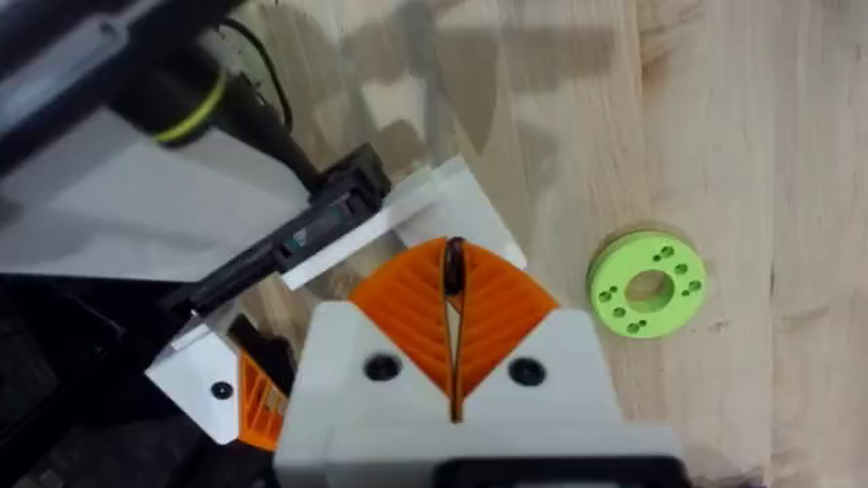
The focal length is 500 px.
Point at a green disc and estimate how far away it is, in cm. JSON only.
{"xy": [646, 273], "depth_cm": 40.0}
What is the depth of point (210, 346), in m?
0.223
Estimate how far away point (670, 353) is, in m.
0.429
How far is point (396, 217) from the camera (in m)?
0.196
